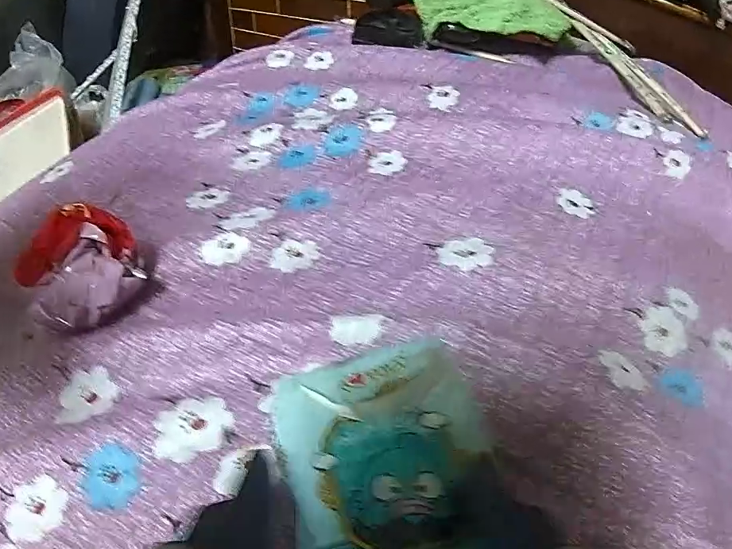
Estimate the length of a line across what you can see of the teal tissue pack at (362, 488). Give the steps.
Physical size ≈ 4.5 cm
Edge pixels: (296, 502), (471, 467)
Apparent size = √((471 − 296)² + (502 − 467)²) = 178 px
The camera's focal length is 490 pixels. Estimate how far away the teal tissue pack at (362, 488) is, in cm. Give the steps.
Distance from the camera = focal length × physical size / apparent size = 490 × 4.5 / 178 = 12.4 cm
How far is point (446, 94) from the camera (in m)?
0.299
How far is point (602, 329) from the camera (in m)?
0.179
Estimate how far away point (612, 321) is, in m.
0.182
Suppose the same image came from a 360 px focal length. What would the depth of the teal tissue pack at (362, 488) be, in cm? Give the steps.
Distance from the camera = focal length × physical size / apparent size = 360 × 4.5 / 178 = 9.1 cm
